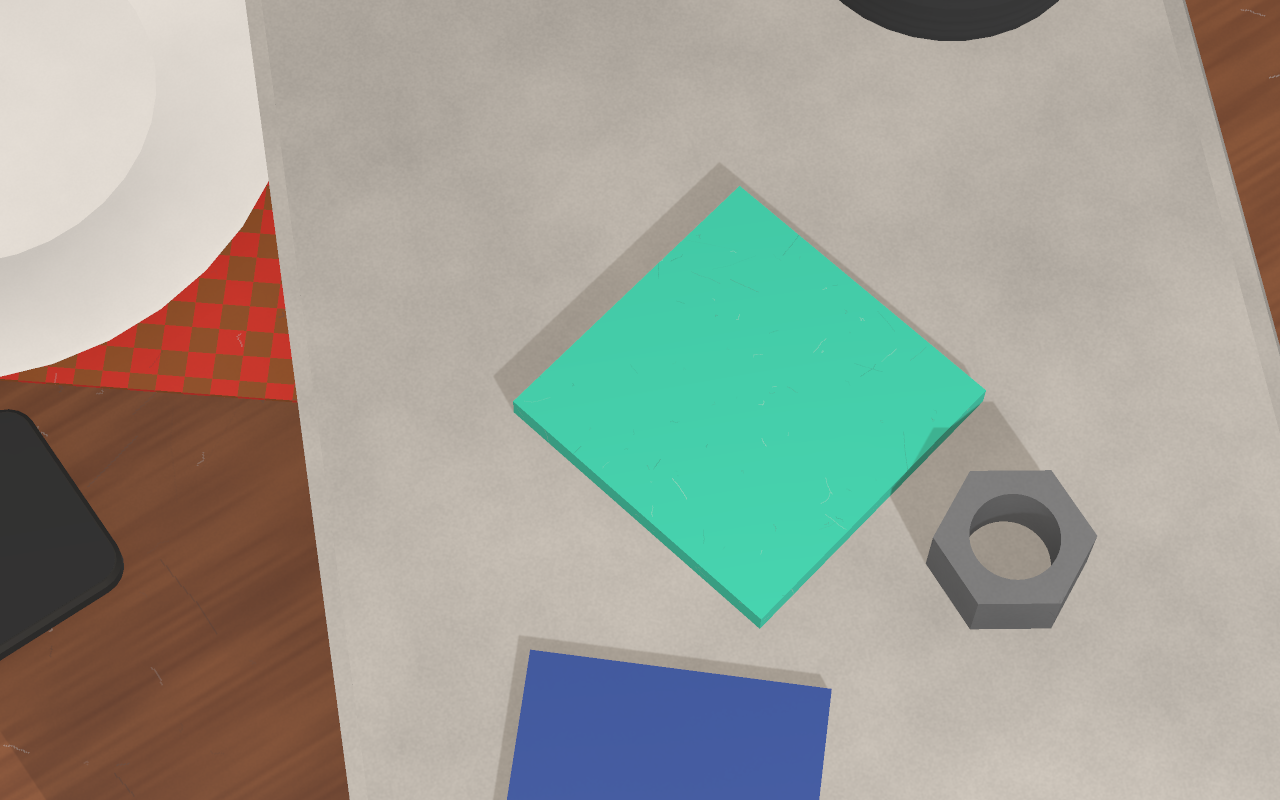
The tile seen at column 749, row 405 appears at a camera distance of 27.9 in.
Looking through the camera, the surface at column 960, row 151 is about 29.3 in away.
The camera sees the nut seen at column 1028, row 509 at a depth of 27.4 in.
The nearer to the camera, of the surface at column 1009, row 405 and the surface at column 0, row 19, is the surface at column 1009, row 405.
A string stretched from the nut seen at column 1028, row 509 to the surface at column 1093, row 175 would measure 3.7 in.
